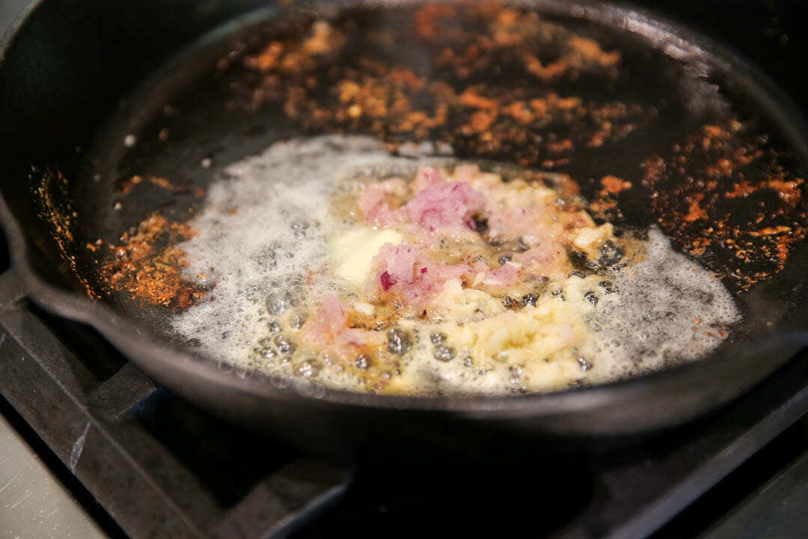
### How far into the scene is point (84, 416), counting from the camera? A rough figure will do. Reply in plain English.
Seen from the camera, point (84, 416) lies at a depth of 29 cm.

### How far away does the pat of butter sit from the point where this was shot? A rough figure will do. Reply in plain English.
Measured from the camera, the pat of butter is 33 cm away.

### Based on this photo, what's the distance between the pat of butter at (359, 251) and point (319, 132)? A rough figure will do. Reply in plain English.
The estimated distance from point (319, 132) to the pat of butter at (359, 251) is 7 cm.

